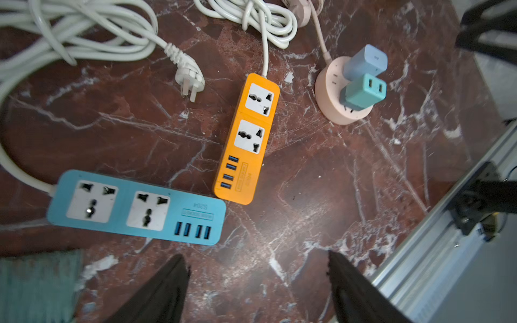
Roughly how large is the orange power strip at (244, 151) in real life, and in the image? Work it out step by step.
True span ≈ 15.7 cm
Opposite edges: (231, 201), (264, 78)
Span in the image = sqrt((264 - 231)^2 + (201 - 78)^2) = 127 px
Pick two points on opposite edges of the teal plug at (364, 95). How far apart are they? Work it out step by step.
True span ≈ 4.2 cm
Opposite edges: (355, 80), (370, 105)
Span in the image = sqrt((370 - 355)^2 + (105 - 80)^2) = 29 px
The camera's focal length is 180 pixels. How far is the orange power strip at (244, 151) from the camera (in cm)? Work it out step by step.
Distance from the camera = focal length * true span / span in the image = 180 * 15.7 / 127 = 22.3 cm
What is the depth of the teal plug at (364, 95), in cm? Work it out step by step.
Distance from the camera = focal length * true span / span in the image = 180 * 4.2 / 29 = 26.1 cm
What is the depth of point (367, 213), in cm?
31.3
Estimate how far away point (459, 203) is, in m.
0.376
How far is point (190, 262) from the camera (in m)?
0.221
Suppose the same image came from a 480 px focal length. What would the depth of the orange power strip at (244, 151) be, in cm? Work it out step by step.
Distance from the camera = focal length * true span / span in the image = 480 * 15.7 / 127 = 59.3 cm
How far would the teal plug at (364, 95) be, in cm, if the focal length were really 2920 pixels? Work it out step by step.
Distance from the camera = focal length * true span / span in the image = 2920 * 4.2 / 29 = 422.9 cm
